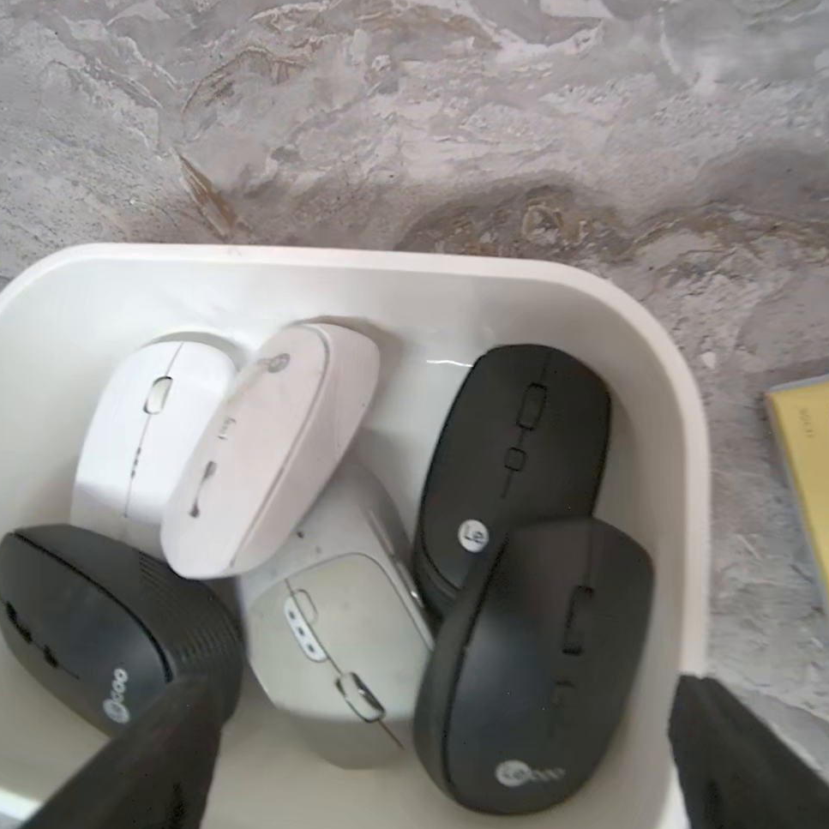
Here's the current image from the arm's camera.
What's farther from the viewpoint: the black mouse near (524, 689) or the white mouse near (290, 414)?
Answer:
white mouse
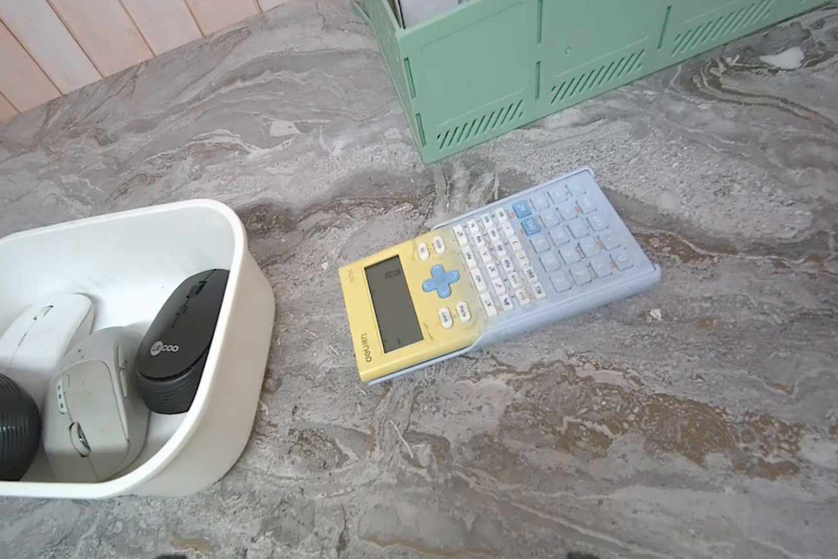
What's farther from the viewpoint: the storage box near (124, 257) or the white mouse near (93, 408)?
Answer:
storage box
